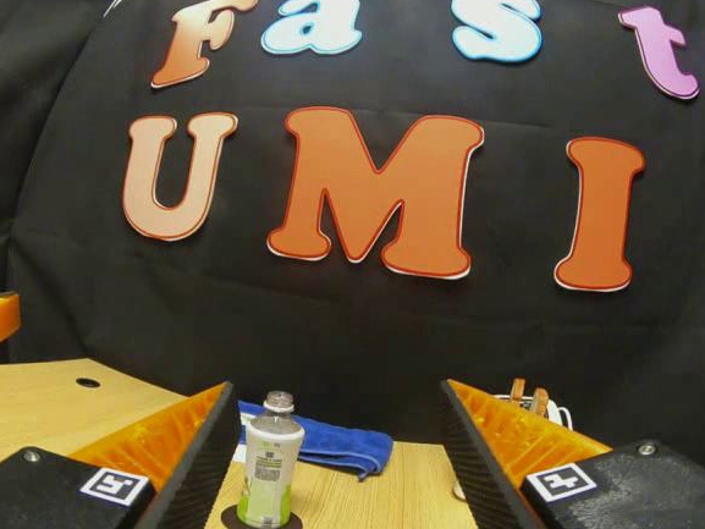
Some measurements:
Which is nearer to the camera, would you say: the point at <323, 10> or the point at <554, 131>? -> The point at <554, 131>
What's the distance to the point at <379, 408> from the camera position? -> 24.6 in
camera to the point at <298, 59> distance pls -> 26.3 in
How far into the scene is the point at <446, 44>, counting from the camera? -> 24.4 in
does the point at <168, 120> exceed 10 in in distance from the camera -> Yes
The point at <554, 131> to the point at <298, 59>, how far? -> 20.1 in
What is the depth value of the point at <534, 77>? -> 22.8 in
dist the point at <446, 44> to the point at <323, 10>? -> 11.8 in
